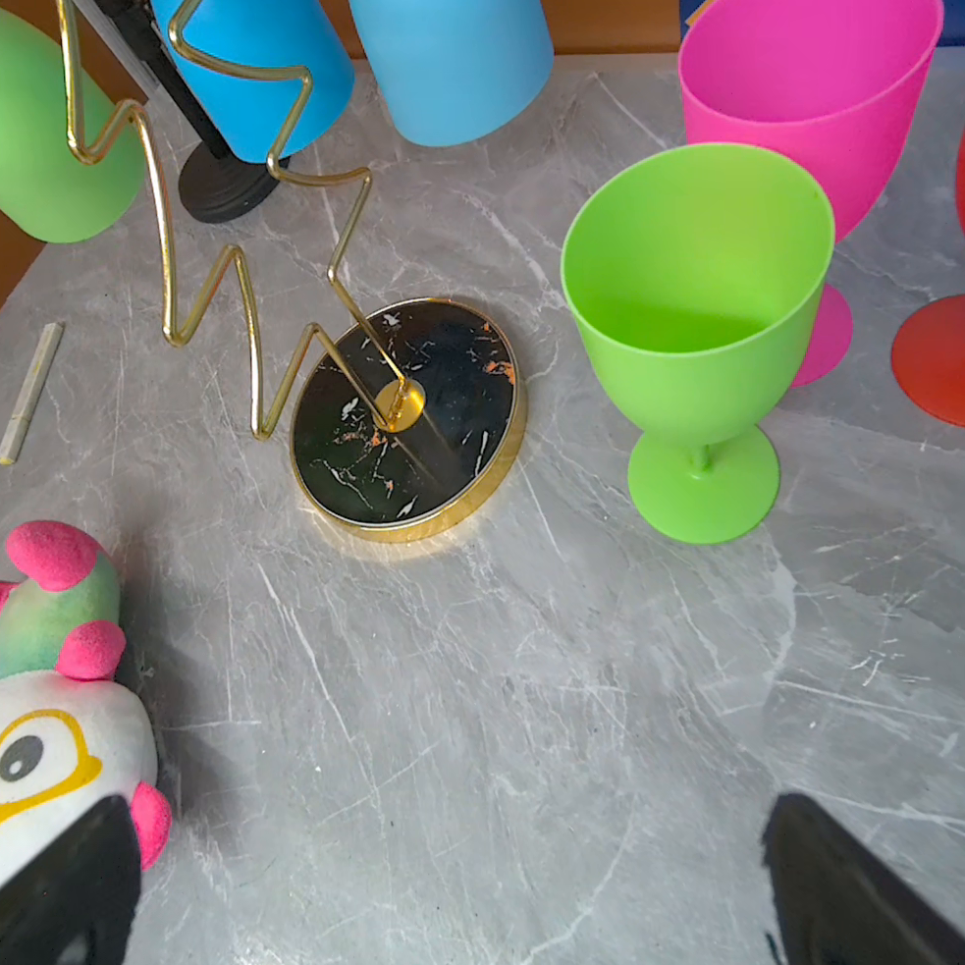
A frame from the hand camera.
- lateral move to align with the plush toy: Left by 19.7 centimetres.
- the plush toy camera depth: 33.1 centimetres.
